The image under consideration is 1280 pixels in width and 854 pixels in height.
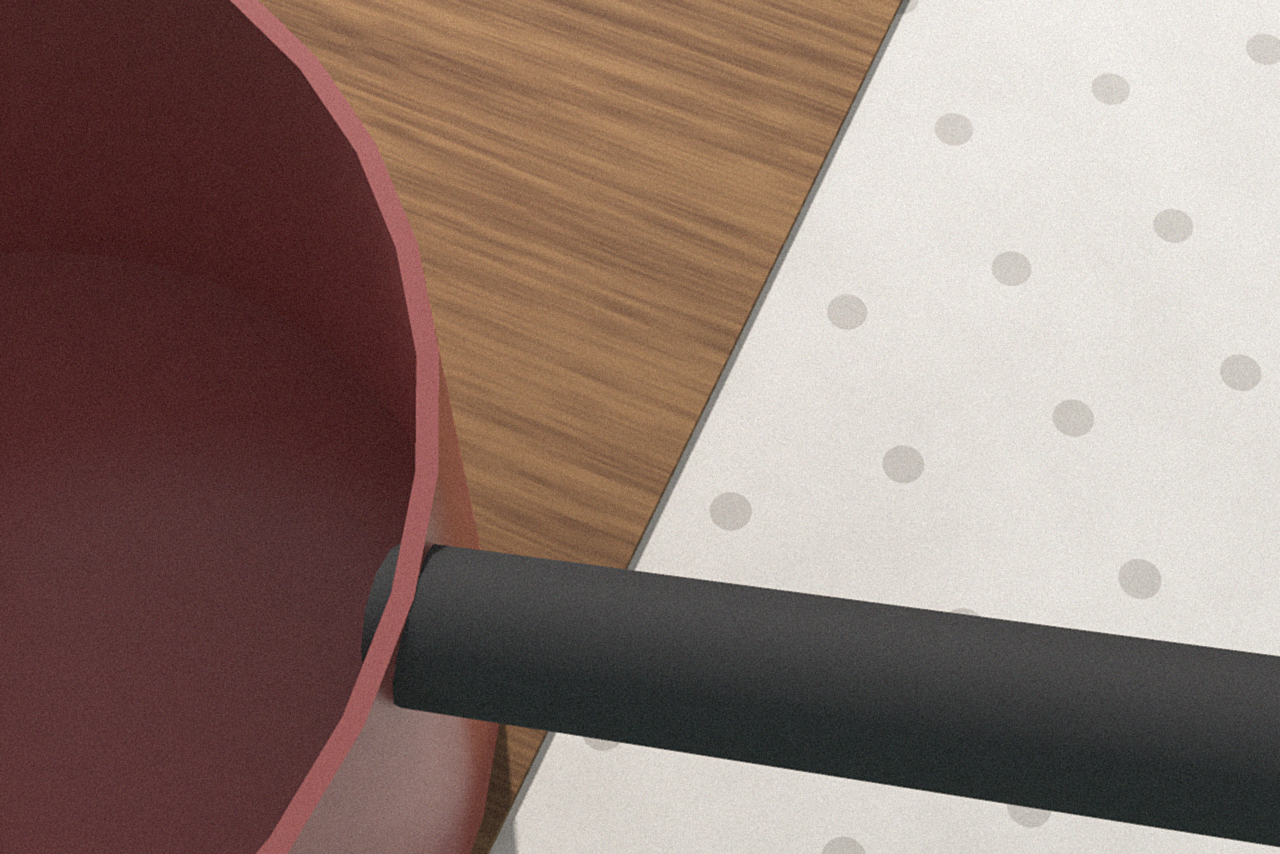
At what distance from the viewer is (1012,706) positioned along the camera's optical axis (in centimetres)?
23.2

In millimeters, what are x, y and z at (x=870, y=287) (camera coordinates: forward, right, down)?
(404, 46, -28)

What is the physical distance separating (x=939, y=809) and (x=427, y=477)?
14.2 centimetres

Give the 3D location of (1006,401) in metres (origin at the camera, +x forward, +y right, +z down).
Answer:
(0.393, 0.072, -0.005)

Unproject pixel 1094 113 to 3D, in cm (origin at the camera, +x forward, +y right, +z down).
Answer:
(42.0, 9.5, -6.5)

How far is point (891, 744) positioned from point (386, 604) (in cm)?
6.6

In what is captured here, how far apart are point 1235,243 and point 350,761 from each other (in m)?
0.235

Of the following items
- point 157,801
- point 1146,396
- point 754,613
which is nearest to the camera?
point 754,613

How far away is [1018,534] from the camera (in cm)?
38.1

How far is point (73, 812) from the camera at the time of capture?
1.172 feet

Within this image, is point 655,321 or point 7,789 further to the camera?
point 655,321

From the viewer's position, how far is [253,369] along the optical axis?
39.3 centimetres

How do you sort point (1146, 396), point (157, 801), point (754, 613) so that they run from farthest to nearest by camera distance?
point (1146, 396) > point (157, 801) > point (754, 613)

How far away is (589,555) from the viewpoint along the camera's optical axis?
379mm

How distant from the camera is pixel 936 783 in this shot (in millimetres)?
239

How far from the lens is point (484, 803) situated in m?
0.358

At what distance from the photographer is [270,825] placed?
35.5 centimetres

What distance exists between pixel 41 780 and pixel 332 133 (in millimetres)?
140

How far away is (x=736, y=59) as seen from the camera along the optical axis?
1.396ft

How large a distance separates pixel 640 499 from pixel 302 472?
0.212ft

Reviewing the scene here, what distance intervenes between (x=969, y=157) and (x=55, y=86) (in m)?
0.182

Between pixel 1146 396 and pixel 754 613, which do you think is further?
pixel 1146 396

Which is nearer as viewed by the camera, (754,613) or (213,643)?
(754,613)
